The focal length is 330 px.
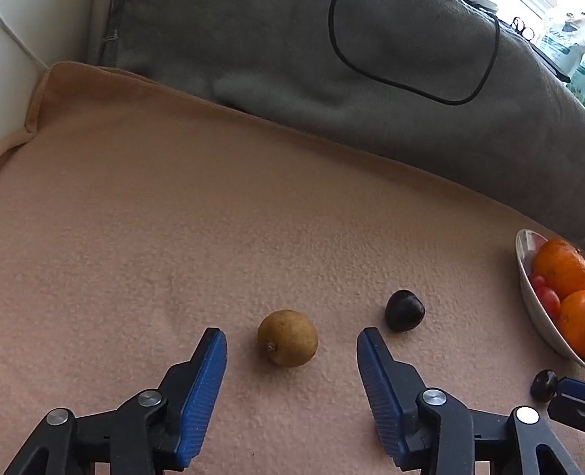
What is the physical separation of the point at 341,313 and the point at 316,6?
0.227m

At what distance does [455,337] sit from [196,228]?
0.183 meters

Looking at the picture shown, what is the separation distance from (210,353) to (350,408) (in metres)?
0.087

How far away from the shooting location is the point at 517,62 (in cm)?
22.9

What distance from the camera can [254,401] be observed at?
0.129 meters

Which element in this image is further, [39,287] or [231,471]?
[39,287]

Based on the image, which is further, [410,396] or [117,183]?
[117,183]

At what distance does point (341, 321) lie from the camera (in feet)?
0.580

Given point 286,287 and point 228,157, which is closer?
point 286,287

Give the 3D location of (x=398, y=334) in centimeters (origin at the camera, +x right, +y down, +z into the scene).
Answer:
(6.3, 5.8, 18.3)

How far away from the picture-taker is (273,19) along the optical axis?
0.226 metres

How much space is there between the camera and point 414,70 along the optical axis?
0.800 ft

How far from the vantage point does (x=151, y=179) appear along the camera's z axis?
7.89 inches

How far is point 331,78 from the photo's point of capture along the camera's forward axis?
0.258 metres

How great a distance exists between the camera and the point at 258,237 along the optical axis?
198mm

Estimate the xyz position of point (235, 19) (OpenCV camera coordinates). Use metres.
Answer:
(-0.048, -0.183, 0.227)

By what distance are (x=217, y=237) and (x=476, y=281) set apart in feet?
0.695

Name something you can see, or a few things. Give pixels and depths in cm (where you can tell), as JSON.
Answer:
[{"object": "grey padded cover", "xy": [299, 32], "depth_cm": 22.9}, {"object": "looping black cable", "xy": [402, 86]}, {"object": "brown longan", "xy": [289, 339], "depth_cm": 13.5}]
